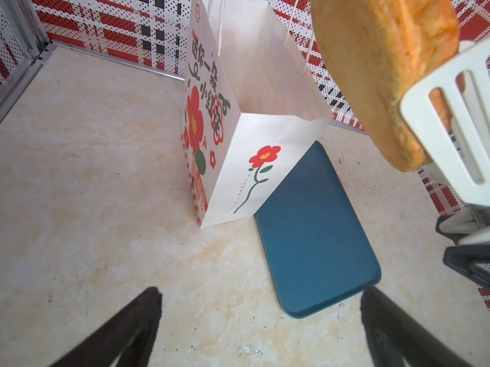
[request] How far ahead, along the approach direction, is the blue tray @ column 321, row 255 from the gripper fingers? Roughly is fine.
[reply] 26 cm
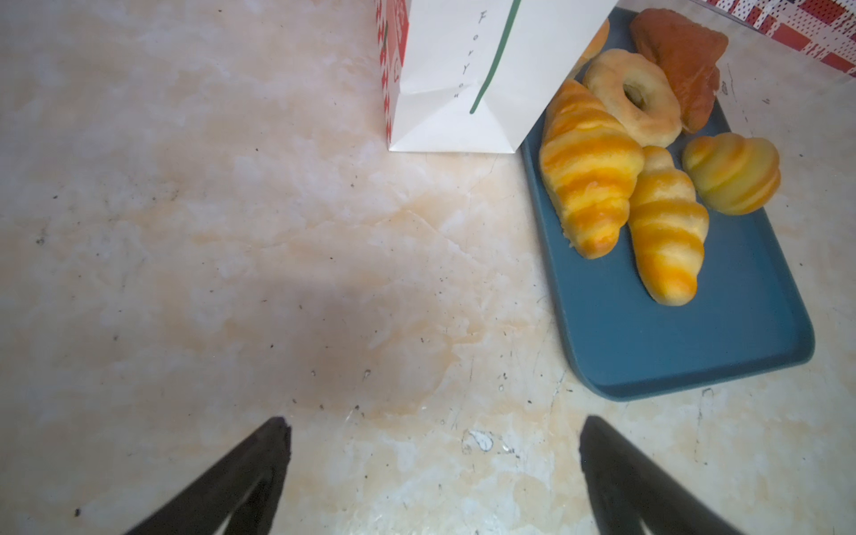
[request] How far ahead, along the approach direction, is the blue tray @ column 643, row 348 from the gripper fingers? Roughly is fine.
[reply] 12 cm
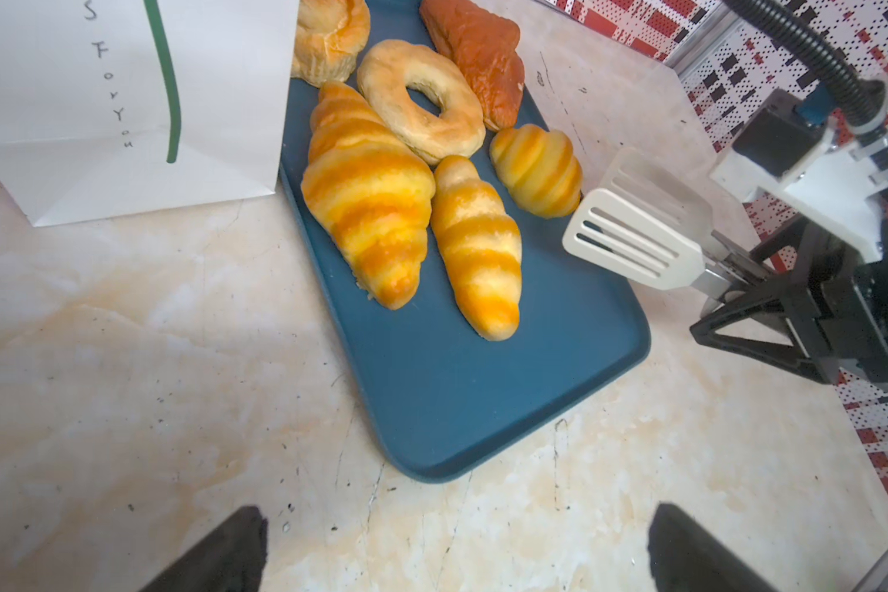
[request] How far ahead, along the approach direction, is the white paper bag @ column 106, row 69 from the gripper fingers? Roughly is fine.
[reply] 10 cm
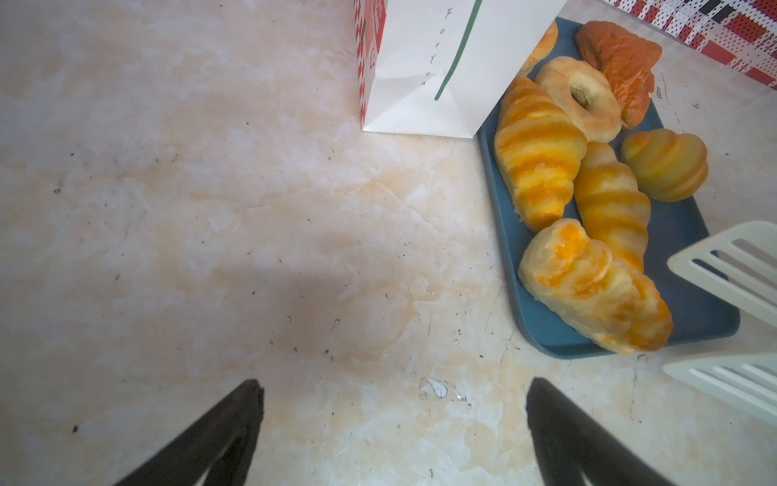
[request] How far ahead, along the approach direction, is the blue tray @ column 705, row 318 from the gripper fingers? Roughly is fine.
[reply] 15 cm
